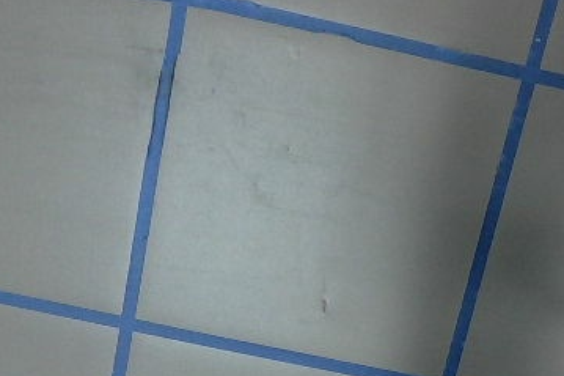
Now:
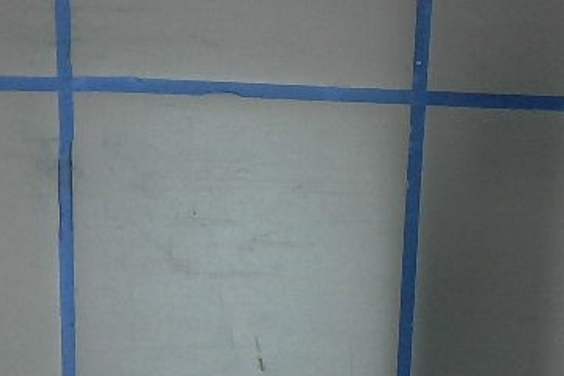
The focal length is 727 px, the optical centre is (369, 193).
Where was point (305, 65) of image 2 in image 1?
[425, 21]
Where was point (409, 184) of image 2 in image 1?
[502, 158]
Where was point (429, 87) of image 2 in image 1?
[543, 66]
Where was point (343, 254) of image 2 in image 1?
[424, 214]
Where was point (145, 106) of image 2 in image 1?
[258, 33]
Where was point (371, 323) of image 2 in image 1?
[438, 285]
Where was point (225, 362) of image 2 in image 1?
[289, 298]
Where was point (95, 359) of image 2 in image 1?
[161, 274]
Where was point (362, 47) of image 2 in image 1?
[485, 14]
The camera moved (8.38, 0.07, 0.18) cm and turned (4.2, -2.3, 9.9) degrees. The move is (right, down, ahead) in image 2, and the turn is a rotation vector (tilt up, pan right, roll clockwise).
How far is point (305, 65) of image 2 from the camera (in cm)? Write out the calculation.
Same point in image 1: (425, 21)
Lens distortion: small
With the camera's turn undone = (425, 21) rotated by (-4.2, 2.3, -9.9) degrees = (428, 66)
Parallax in x = 428 − 305 = 123 px
Pixels from centre = 428 − 369 = 59 px
Depth = (focal length × move right − pixels from centre × move ahead) ÷ parallax = (727 × 8.38 − 59 × 0.18) ÷ 123 = (6092.26 − 10.62) ÷ 123 = 6081.64 ÷ 123 = 49.4 cm
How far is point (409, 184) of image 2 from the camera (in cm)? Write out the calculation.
Same point in image 1: (502, 158)
Lens distortion: small
With the camera's turn undone = (502, 158) rotated by (-4.2, 2.3, -9.9) degrees = (528, 186)
Parallax in x = 528 − 409 = 119 px
Pixels from centre = 528 − 369 = 159 px
Depth = (focal length × move right − pixels from centre × move ahead) ÷ parallax = (727 × 8.38 − 159 × 0.18) ÷ 119 = (6092.26 − 28.62) ÷ 119 = 6063.64 ÷ 119 = 51.0 cm
